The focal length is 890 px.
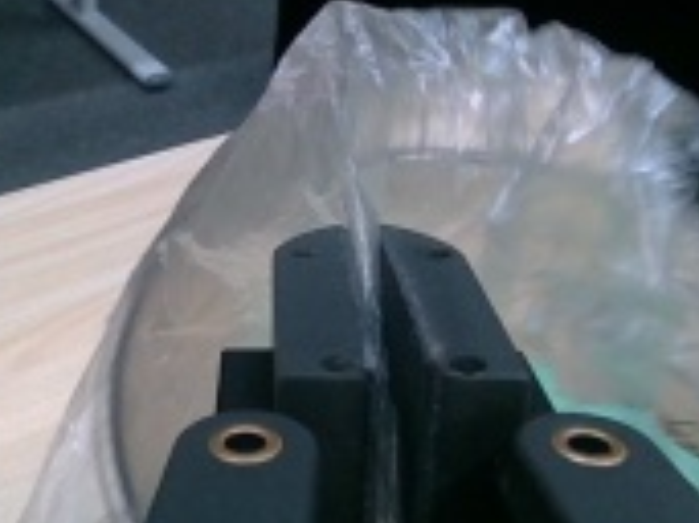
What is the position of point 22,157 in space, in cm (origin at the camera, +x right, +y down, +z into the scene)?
(-60.9, -19.4, 160.2)

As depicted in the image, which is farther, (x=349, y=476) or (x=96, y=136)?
(x=96, y=136)

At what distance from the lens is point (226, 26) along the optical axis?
85.78 inches

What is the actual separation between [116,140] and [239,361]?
1.685 metres

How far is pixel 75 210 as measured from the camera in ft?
1.455

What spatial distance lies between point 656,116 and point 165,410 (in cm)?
12.4

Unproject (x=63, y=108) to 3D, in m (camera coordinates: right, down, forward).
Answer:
(-0.582, -0.311, 1.752)

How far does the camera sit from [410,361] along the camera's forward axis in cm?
8.5

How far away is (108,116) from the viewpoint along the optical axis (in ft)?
5.779

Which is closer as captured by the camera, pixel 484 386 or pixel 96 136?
pixel 484 386

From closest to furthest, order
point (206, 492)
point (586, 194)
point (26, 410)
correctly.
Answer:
point (206, 492), point (586, 194), point (26, 410)

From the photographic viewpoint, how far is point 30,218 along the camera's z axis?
432 mm

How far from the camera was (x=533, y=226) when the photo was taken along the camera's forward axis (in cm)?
18.6

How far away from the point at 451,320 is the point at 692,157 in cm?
12.7

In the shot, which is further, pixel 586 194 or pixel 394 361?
pixel 586 194

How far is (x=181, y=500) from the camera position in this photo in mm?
63

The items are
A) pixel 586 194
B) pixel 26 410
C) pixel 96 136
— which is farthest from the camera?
pixel 96 136

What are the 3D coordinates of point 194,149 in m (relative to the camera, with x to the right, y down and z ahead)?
(-0.090, -0.065, 0.503)

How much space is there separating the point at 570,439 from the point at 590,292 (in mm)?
119

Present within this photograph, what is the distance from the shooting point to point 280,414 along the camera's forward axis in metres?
0.079

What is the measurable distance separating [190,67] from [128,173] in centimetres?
157.6

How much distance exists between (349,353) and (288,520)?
2.3cm

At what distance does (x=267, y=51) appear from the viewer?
2102 millimetres
